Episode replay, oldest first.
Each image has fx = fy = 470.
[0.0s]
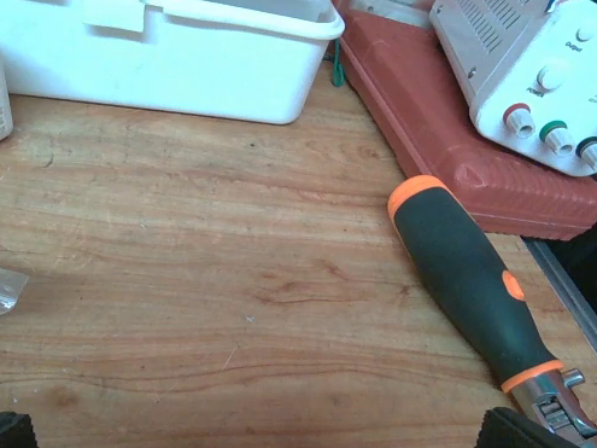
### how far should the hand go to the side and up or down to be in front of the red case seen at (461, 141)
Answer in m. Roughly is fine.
0.12 m right and 0.02 m up should do it.

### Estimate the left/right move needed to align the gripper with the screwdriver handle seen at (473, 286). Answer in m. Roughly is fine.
About 0.10 m right, I think.

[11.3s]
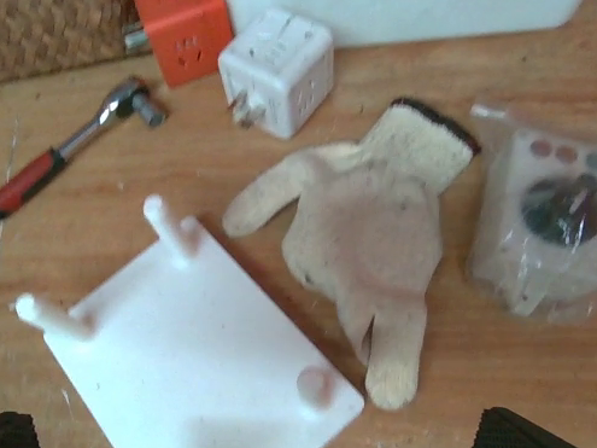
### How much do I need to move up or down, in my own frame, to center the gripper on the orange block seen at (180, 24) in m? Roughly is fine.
About 0.08 m up.

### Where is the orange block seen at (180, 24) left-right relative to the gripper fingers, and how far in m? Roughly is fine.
Maybe 0.06 m left.

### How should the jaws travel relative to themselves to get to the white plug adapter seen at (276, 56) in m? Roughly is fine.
I'd say 0.01 m right, 0.06 m up and 0.25 m forward.

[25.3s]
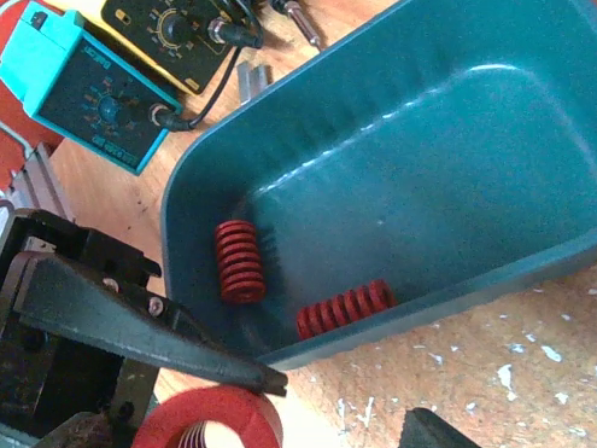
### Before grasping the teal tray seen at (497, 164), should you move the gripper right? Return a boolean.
true

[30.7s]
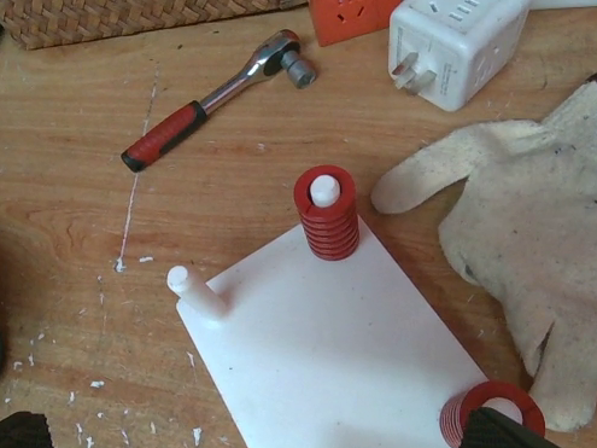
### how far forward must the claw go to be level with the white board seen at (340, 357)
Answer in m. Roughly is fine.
Still 0.13 m.

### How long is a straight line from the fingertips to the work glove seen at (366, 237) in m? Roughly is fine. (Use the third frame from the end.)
The work glove seen at (366, 237) is 0.20 m away.

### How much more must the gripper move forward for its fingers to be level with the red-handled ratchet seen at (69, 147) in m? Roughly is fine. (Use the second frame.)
The red-handled ratchet seen at (69, 147) is 0.27 m ahead.

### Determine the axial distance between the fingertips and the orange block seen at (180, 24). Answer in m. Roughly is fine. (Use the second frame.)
0.29 m forward.

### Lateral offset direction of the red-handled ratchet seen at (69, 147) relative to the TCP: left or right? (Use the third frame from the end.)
Left, I think.

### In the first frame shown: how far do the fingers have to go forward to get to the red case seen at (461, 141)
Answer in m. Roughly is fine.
0.21 m in the pointing direction.

